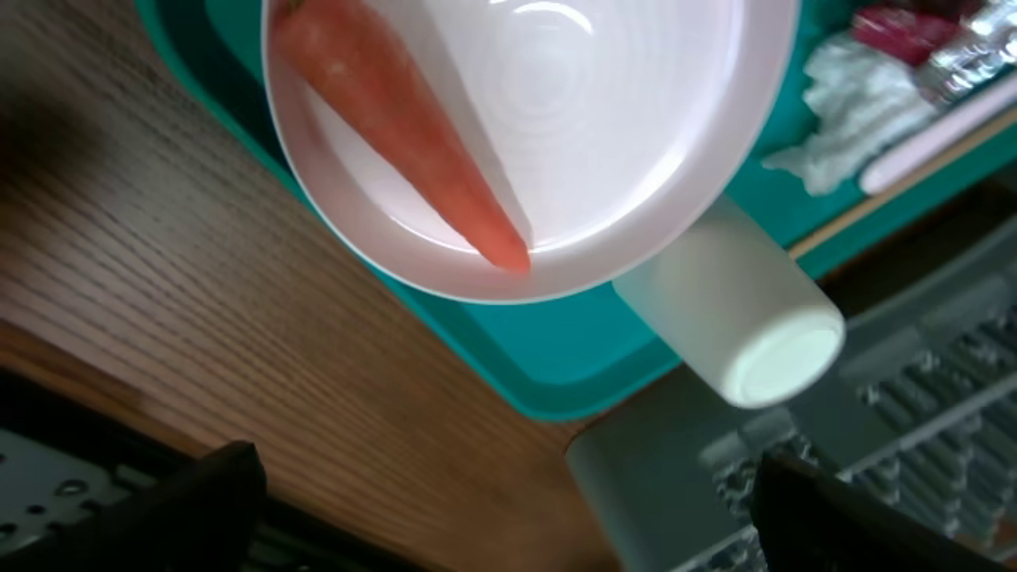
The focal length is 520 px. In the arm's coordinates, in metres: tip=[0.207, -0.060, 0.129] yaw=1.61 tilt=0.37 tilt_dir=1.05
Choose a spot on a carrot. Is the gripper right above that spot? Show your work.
Carrot: at (340, 46)
Where the gripper would land: (400, 175)
Error right in the picture ~ -0.014 m
Error up in the picture ~ 0.051 m
Picture right, in the arm's axes = (cos(yaw), sin(yaw)) = (cos(1.61), sin(1.61)) = (-0.039, 0.999)
Picture up, in the arm's axes = (-sin(yaw), cos(yaw)) = (-0.999, -0.039)
Move = error right * picture right + error up * picture up = -0.014 * (-0.039, 0.999) + 0.051 * (-0.999, -0.039) = (-0.050, -0.016) m
New position = tip + move = (0.207, -0.060) + (-0.050, -0.016) = (0.157, -0.076) m
Length of the move = sqrt((-0.050)**2 + (-0.016)**2) = 0.052 m
Lined up (within 0.02 m)? 0.052 >= 0.02, so no
